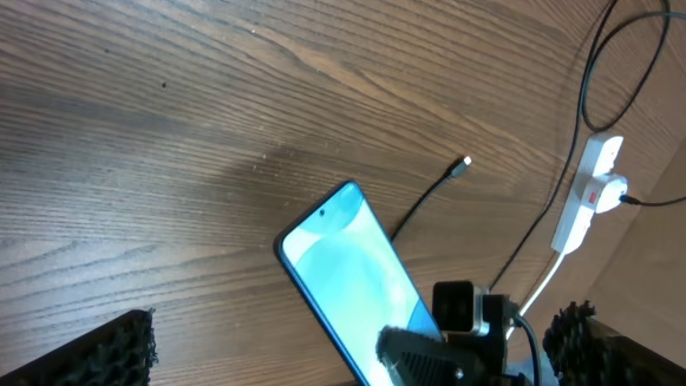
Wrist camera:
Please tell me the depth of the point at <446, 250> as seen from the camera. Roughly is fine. ~48 centimetres
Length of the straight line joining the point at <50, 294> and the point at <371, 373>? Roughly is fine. ~21 centimetres
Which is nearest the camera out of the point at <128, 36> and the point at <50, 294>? the point at <128, 36>
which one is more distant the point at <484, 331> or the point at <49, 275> the point at <484, 331>
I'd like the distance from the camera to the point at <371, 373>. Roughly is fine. ~22 centimetres
